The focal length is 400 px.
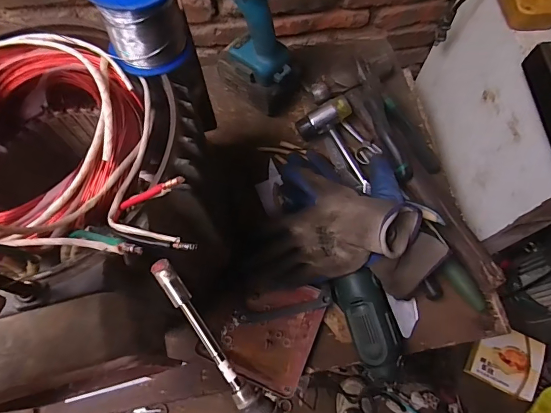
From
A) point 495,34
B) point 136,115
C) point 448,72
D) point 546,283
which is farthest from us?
point 546,283

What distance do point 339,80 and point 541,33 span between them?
0.25 metres

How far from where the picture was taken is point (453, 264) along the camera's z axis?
1.566 ft

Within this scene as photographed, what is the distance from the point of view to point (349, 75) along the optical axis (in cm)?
56.6

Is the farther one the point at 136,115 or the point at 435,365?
the point at 435,365

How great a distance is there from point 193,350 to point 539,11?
568mm

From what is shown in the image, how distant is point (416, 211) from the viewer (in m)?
0.44

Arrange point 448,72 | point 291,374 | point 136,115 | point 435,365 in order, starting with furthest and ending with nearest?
1. point 435,365
2. point 448,72
3. point 291,374
4. point 136,115

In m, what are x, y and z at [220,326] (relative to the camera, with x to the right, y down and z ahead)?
(-0.067, 0.146, 0.488)

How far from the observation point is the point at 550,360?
112.3 centimetres

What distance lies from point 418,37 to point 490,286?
2.059ft

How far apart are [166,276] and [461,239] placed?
393 mm

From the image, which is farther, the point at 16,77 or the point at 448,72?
the point at 448,72

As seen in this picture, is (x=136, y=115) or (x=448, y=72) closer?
(x=136, y=115)

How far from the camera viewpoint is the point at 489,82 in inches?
21.75

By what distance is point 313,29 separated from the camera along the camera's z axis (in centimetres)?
84.3

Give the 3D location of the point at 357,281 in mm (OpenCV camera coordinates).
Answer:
(93, 84, 458)

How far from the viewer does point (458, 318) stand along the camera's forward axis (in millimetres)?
463

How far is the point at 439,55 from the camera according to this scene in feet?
2.27

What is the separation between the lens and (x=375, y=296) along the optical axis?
0.45 metres

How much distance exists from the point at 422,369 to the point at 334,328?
0.83 m

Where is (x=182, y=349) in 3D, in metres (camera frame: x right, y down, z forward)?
(-0.109, 0.167, 0.471)

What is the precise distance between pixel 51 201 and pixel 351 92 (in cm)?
42.9
